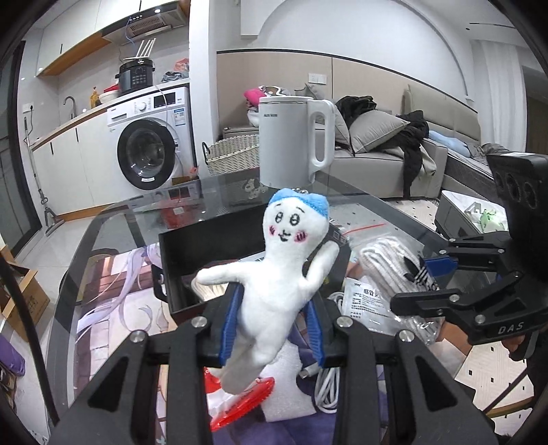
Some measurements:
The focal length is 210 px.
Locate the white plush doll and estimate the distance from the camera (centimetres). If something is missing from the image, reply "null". <274, 281>, 10 cm
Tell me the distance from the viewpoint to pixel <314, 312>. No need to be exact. around 9 cm
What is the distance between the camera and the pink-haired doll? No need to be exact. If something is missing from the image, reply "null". null
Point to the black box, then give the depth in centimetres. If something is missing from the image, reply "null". <205, 246>, 25 cm
